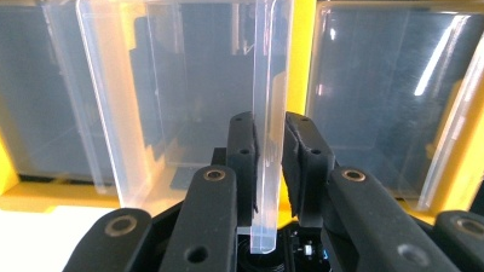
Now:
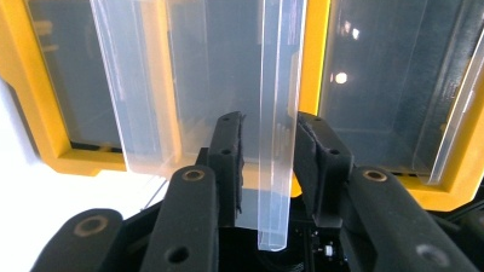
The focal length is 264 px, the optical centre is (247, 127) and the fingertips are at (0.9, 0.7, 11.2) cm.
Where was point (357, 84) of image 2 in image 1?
[343, 102]
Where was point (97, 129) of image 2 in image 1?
[50, 158]
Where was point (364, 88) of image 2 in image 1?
[350, 108]
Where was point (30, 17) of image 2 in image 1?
out of view
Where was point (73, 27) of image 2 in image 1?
[17, 40]
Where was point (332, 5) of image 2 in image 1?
[316, 21]
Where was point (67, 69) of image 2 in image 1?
[10, 90]
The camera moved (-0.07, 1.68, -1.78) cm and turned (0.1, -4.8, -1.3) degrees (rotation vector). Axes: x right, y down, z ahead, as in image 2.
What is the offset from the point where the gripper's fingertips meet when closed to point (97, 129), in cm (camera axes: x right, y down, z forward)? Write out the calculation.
Match in image 1: (50, 158)
Lens distortion: small
Without the rotation = (50, 158) rotated by (-0.1, 4.8, 1.3) degrees = (82, 153)
Shift in y = 153 − 129 = 24 px
Pixels from centre = 153 − 127 = 26 px
Depth = (focal length × move down − pixels from centre × move ahead) ÷ shift = (264 × 1.68 − 26 × (-1.78)) ÷ 24 = (443.52 − (-46.28)) ÷ 24 = 489.8 ÷ 24 = 20.4 cm
Right of the camera = (x − centre x) × depth ÷ focal length = (97 − 247) × 20.4 ÷ 264 = -11.6 cm
Down from the camera = (y − centre y) × depth ÷ focal length = (129 − 127) × 20.4 ÷ 264 = 0.2 cm
From the fingertips = (right, down, depth) − fingertips = (-11.6, 0.2, 20.4) − (0.9, 0.7, 11.2) = (-12.5, -0.5, 9.2) cm
Between the fingers? no
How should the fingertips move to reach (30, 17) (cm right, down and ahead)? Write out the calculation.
Match in image 1: out of view, so can't triangulate
Depth by eye ≈ 16.9 cm
Right of the camera ≈ -14.0 cm
Down from the camera ≈ -7.2 cm
From the fingertips = (right, down, depth) − fingertips = (-14.0, -7.2, 16.9) − (0.9, 0.7, 11.2) = (-14.9, -7.9, 5.7) cm
Between the fingers? no
